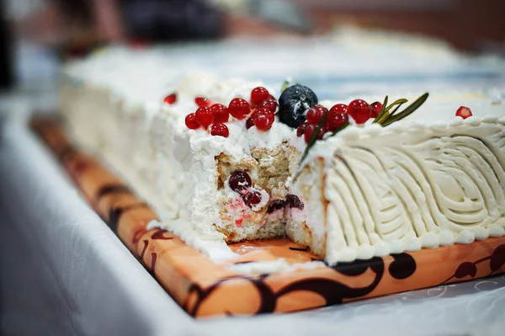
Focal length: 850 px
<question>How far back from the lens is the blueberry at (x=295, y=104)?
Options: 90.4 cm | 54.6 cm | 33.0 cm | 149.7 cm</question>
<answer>33.0 cm</answer>
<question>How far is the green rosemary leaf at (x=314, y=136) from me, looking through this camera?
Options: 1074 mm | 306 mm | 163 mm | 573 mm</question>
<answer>306 mm</answer>
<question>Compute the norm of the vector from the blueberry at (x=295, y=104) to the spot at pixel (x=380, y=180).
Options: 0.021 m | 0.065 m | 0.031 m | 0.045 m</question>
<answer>0.045 m</answer>
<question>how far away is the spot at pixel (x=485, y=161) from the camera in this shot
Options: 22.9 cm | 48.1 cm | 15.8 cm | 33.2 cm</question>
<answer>33.2 cm</answer>
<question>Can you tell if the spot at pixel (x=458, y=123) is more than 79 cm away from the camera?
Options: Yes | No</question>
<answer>No</answer>
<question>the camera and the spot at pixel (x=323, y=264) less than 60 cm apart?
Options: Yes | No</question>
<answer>Yes</answer>
